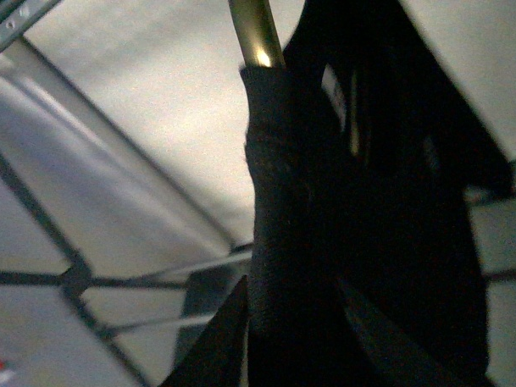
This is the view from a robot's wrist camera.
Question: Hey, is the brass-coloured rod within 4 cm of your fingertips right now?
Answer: No

